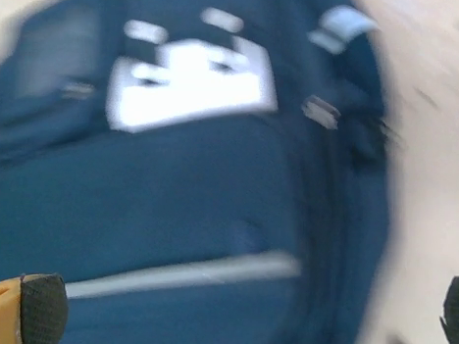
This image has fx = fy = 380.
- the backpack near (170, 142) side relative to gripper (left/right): Left
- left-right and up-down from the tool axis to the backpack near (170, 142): 6 centimeters left; 3 centimeters down
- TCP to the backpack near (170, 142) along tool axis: 17 centimeters
